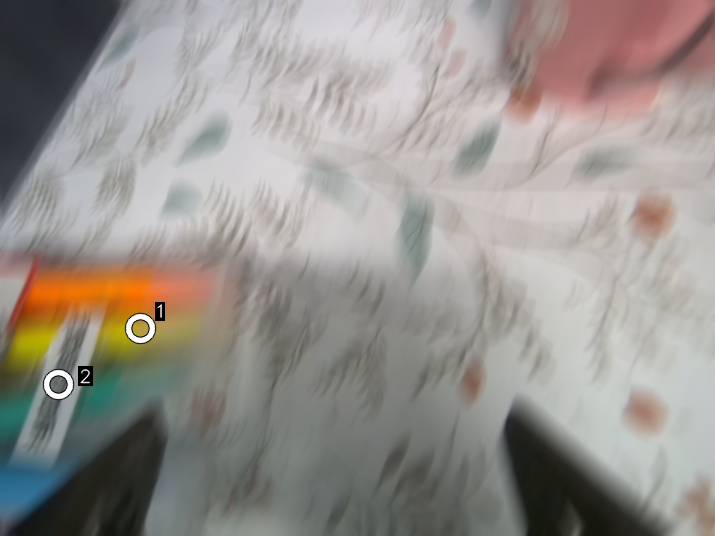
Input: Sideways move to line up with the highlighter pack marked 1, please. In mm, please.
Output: left by 79 millimetres
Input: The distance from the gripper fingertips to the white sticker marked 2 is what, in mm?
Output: ~116 millimetres
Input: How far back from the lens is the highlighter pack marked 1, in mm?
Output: ~142 millimetres
